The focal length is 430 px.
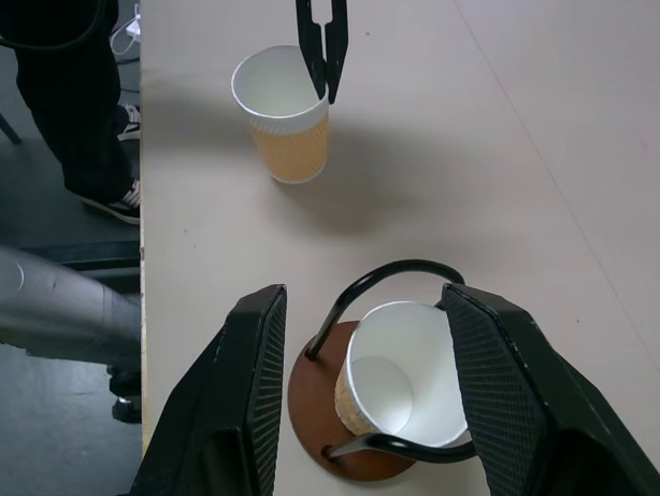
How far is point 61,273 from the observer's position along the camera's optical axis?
0.454 meters

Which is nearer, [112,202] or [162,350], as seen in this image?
[162,350]

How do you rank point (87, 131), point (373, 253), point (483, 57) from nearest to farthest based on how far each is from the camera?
1. point (373, 253)
2. point (483, 57)
3. point (87, 131)

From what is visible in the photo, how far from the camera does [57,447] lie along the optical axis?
88.5 centimetres

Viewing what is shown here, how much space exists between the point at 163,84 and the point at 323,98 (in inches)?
7.88

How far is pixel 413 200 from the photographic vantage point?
1.248 ft

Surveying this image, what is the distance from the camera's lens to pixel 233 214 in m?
0.351

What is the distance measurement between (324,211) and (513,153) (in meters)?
0.211

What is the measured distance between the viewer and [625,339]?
1.168ft

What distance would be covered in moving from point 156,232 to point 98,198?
84.7 cm

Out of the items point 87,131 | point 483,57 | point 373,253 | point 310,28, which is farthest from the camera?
point 87,131

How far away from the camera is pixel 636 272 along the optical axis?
0.389 metres

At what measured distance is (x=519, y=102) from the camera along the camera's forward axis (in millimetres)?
465

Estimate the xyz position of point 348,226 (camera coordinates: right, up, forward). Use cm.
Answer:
(1.6, 1.8, 35.9)

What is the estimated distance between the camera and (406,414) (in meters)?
0.286

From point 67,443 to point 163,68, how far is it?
0.860 meters

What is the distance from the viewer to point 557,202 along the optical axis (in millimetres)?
410

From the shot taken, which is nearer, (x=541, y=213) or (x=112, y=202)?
(x=541, y=213)

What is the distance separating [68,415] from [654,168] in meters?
1.123

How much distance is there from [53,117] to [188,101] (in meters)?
0.610

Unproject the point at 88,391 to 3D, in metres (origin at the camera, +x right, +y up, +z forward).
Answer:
(-0.543, -0.322, 0.938)

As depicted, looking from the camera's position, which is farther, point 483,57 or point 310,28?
point 483,57

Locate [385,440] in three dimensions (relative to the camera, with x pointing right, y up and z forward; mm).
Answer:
(23, -81, 179)
